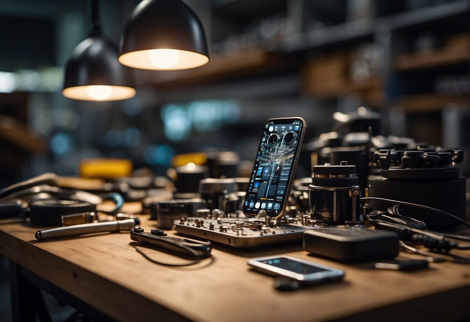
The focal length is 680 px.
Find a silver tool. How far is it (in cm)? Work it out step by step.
Location: (87, 229)
Opposite edges: (35, 235), (139, 222)
Span in the image = sqrt((139 - 35)**2 + (235 - 222)**2) = 105 px
Physical span ~ 14.8 cm
Depth = focal length * physical span / span in the image = 680 * 14.8 / 105 = 95.8 cm
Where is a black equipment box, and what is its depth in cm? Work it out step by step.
Location: (351, 244)
Opposite edges: (303, 242), (398, 245)
Span in the image = sqrt((398 - 303)**2 + (245 - 242)**2) = 95 px
Physical span ~ 11.0 cm
Depth = focal length * physical span / span in the image = 680 * 11.0 / 95 = 78.7 cm
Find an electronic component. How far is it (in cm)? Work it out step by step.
Location: (247, 230)
Opposite edges: (174, 229), (319, 227)
Span in the image = sqrt((319 - 174)**2 + (229 - 227)**2) = 145 px
Physical span ~ 18.5 cm
Depth = focal length * physical span / span in the image = 680 * 18.5 / 145 = 86.8 cm
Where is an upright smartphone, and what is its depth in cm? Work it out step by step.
Location: (275, 166)
Opposite edges: (255, 215), (290, 117)
Span in the image = sqrt((290 - 255)**2 + (215 - 117)**2) = 104 px
Physical span ~ 14.8 cm
Depth = focal length * physical span / span in the image = 680 * 14.8 / 104 = 96.8 cm
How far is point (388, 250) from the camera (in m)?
0.788
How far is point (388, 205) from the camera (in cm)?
93.2
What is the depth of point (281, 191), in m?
0.940
